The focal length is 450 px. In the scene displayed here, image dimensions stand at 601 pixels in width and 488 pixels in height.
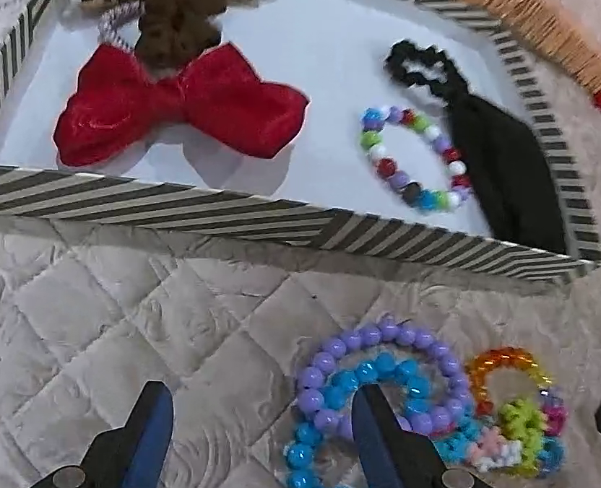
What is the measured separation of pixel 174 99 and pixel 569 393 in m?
0.261

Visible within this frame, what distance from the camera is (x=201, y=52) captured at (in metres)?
0.211

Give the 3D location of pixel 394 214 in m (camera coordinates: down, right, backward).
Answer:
(-0.016, 0.047, -0.222)

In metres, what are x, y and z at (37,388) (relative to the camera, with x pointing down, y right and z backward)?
(0.050, -0.093, -0.132)

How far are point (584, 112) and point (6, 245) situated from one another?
53.4 cm

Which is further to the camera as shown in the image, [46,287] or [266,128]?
[266,128]

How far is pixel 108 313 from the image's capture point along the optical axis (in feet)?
0.508

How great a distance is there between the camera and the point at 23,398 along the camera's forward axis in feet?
0.421

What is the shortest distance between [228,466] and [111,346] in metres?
0.061

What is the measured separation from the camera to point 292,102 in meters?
0.191

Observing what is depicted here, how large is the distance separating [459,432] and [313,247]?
0.337 ft

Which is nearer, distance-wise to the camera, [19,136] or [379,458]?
[379,458]

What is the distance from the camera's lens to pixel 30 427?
0.408 ft

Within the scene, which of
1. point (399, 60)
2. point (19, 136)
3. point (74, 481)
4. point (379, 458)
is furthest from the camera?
point (399, 60)

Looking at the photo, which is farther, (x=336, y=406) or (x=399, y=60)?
(x=399, y=60)

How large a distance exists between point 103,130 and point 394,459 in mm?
158

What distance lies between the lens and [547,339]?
228 mm

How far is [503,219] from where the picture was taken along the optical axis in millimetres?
237

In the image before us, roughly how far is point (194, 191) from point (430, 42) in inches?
10.49

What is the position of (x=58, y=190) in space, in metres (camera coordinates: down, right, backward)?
(-0.021, -0.086, -0.142)

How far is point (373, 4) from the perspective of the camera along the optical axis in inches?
12.36

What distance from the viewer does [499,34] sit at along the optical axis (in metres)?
0.327

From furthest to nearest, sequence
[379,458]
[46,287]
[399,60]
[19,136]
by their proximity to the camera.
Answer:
1. [399,60]
2. [19,136]
3. [46,287]
4. [379,458]
